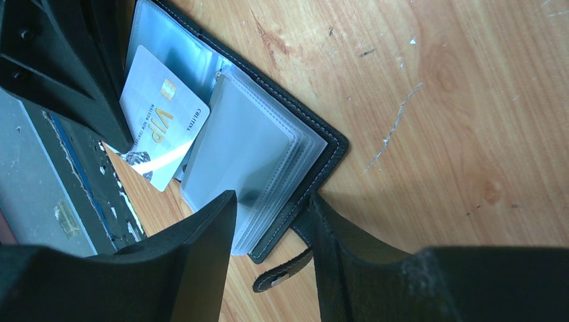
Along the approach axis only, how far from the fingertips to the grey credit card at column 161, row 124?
4.8 centimeters
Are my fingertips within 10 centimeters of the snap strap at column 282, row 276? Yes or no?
yes
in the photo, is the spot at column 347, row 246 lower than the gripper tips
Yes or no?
yes
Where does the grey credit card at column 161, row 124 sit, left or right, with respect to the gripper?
left
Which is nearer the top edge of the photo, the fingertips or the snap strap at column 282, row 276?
the fingertips
